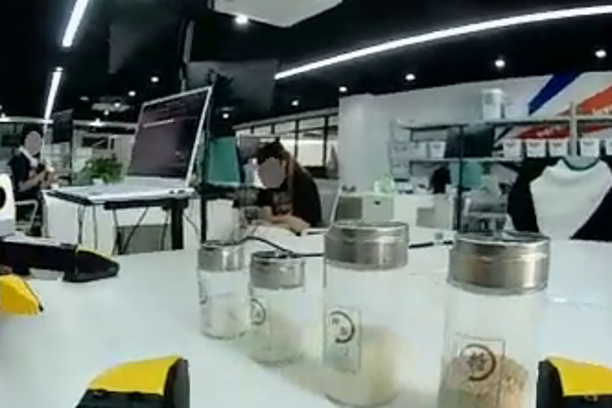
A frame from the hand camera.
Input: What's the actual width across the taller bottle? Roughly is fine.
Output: 0.05 m
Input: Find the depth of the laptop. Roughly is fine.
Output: 0.85 m
